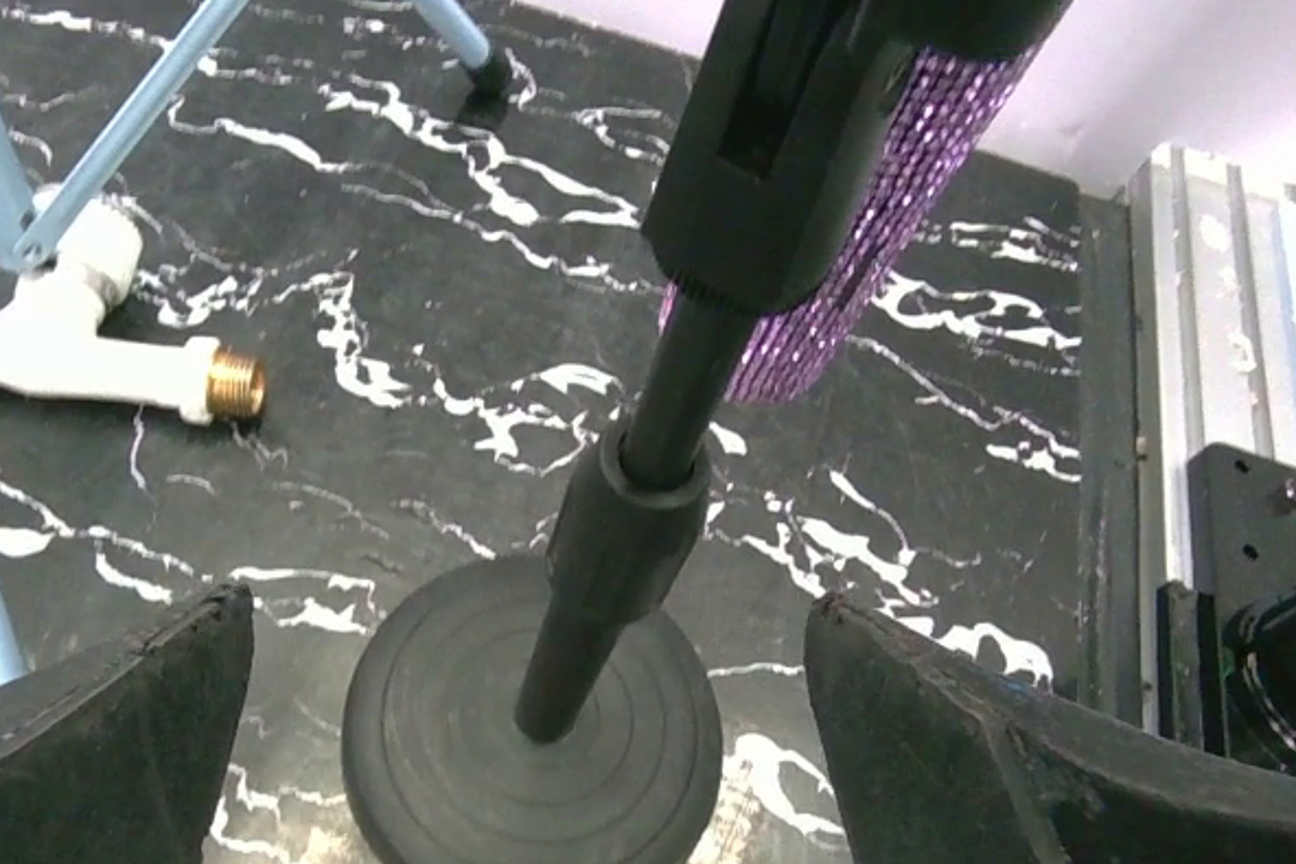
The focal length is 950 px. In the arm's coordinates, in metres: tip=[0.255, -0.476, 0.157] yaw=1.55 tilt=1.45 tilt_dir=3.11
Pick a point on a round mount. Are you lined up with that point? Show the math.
Round mount: at (535, 836)
Going straight down, the gripper lands at: (468, 810)
Gap right in the image ~ 0.018 m
Gap up in the image ~ -0.007 m
Image right, in the arm's axes = (cos(yaw), sin(yaw)) = (cos(1.55), sin(1.55)) = (0.021, 1.000)
Image up, in the arm's axes = (-sin(yaw), cos(yaw)) = (-1.000, 0.021)
Move = gap right * image right + gap up * image up = 0.018 * (0.021, 1.000) + (-0.007) * (-1.000, 0.021) = (0.007, 0.018) m
Goal = tip + move = (0.255, -0.476) + (0.007, 0.018) = (0.262, -0.458) m
Length of the move = sqrt(0.007**2 + 0.018**2) = 0.019 m
Lined up (within 0.02 m)? 0.019 < 0.02, so yes
